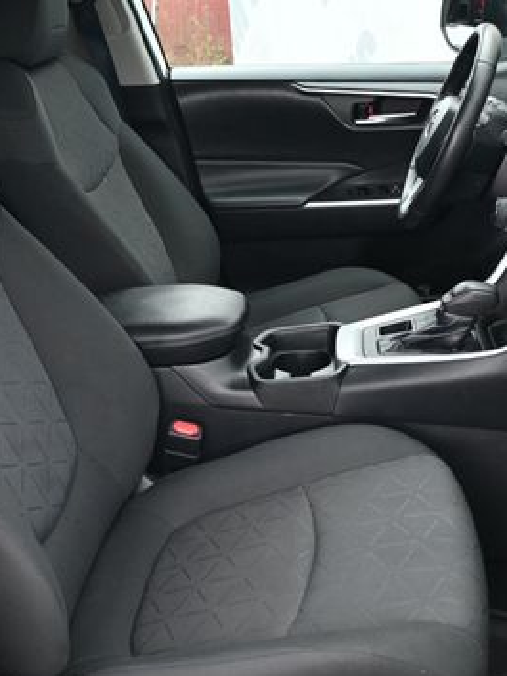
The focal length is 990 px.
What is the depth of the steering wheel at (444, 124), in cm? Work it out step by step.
Opposite edges: (493, 24), (408, 226)
Real span ≈ 38.2 cm
Span in the image = √((493 - 408)² + (226 - 24)²) = 219 px
Distance = focal length × real span / span in the image = 990 × 38.2 / 219 = 172.7 cm
